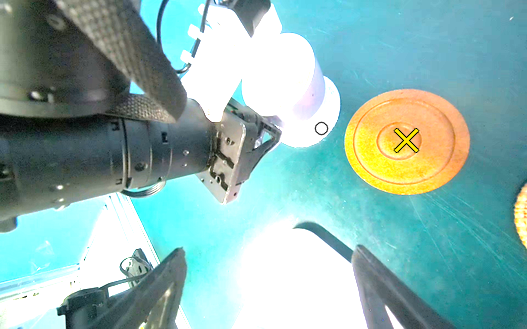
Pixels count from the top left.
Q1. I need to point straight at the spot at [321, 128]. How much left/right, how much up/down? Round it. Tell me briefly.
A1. 8 centimetres right and 0 centimetres up to line up with the spot at [321, 128].

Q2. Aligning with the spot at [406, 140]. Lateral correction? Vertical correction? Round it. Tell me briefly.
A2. Jog 16 centimetres right and 1 centimetre up.

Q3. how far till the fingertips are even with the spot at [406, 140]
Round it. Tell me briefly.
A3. 12 centimetres or so.

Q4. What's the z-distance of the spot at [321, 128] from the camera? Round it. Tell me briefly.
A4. Roughly 25 centimetres.

